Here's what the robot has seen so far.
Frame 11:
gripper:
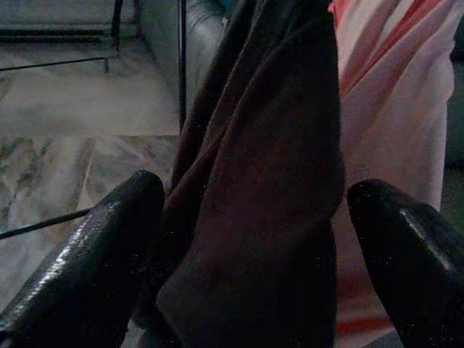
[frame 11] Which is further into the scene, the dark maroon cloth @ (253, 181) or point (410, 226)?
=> That would be the dark maroon cloth @ (253, 181).
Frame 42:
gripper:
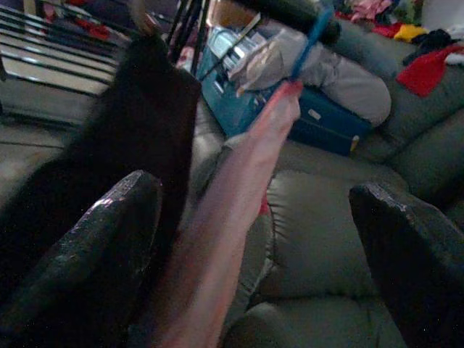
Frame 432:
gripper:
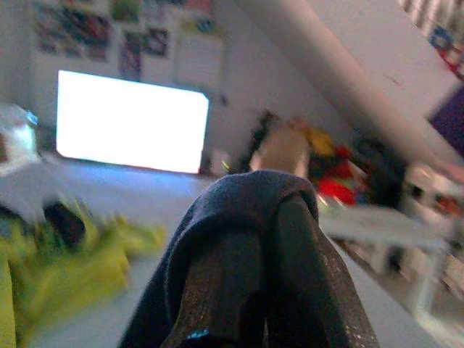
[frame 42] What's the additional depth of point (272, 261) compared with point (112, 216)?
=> My estimate is 48.9 centimeters.
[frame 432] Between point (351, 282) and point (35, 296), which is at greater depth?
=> Point (35, 296) is the farther one.
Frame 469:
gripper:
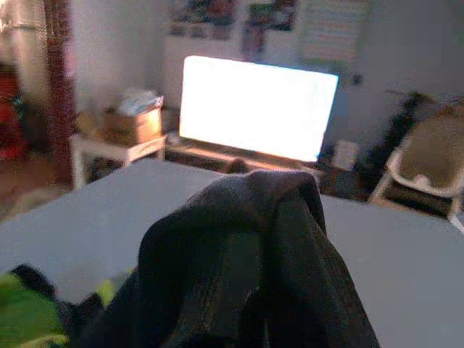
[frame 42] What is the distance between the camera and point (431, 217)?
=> Its depth is about 6.9 centimeters.
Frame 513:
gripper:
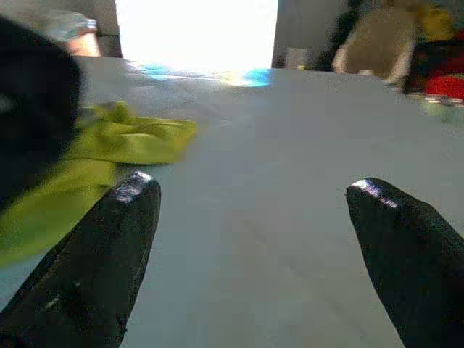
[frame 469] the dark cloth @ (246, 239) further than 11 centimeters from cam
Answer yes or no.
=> no
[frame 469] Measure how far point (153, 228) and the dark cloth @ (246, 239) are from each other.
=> Just about 2.5 centimeters.
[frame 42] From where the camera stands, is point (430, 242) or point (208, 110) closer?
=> Point (430, 242) sits closer.
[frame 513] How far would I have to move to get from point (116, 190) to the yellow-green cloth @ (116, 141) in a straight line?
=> Somewhere around 20.1 centimeters.
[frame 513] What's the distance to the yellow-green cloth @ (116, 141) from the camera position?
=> 26.7 centimeters from the camera.
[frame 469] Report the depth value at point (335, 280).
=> Its depth is about 6.1 centimeters.
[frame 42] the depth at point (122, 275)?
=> Roughly 7.1 centimeters from the viewpoint.
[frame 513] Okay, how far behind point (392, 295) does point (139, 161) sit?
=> Close to 19.3 centimeters.
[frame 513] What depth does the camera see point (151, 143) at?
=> Roughly 28.3 centimeters.
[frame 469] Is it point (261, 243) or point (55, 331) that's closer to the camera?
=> Point (261, 243), it seems.
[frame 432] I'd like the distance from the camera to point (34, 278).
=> Point (34, 278) sits about 28.2 centimeters away.
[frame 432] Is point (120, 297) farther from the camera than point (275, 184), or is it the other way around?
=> Farther: point (120, 297)
